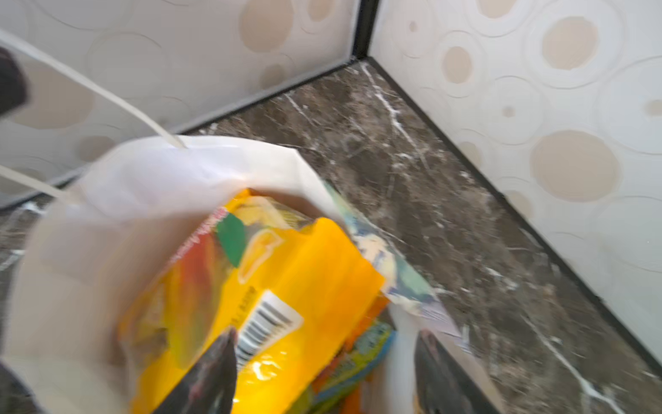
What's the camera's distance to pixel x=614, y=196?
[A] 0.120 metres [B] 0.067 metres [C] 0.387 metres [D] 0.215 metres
C
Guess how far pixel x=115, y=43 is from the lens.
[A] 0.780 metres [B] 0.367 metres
B
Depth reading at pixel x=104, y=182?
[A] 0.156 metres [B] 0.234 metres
A
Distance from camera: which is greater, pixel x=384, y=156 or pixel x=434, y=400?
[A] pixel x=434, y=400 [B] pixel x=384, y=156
B
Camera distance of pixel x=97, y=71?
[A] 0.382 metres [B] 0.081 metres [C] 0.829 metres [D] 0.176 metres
A
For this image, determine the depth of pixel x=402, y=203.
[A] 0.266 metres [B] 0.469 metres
B
